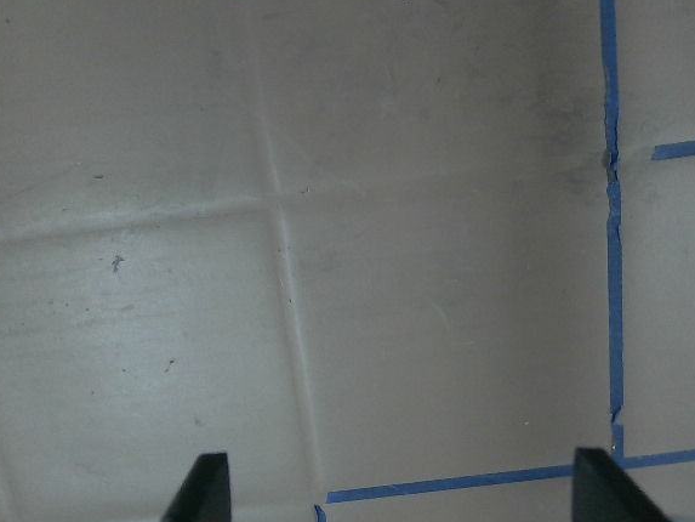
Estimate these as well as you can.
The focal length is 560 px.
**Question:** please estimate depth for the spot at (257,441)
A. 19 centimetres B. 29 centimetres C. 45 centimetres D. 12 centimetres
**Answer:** C. 45 centimetres

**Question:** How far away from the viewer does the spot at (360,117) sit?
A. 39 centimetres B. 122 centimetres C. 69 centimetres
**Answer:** A. 39 centimetres

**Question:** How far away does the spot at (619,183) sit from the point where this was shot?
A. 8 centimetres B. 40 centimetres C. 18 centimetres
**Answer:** B. 40 centimetres

